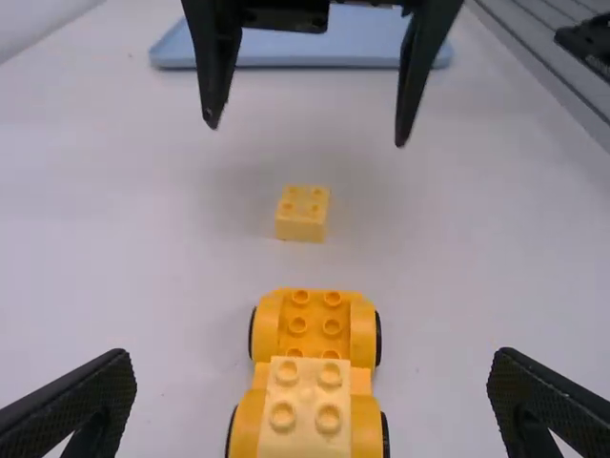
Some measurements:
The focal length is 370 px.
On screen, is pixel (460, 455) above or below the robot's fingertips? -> below
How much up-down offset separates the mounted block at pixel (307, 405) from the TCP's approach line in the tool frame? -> down 44 mm
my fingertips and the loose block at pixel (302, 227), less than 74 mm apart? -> no
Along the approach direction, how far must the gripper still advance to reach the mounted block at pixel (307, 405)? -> around 24 mm
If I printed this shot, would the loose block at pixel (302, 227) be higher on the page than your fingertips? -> yes
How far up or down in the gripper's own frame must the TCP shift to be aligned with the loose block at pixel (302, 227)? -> down 30 mm
